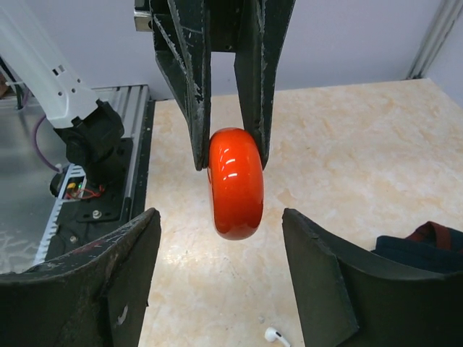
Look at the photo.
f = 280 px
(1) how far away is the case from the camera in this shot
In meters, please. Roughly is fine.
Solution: 0.10 m
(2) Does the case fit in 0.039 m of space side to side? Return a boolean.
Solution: True
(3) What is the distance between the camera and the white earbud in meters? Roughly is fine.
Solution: 0.34 m
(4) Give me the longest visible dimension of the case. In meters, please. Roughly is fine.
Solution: 0.05 m
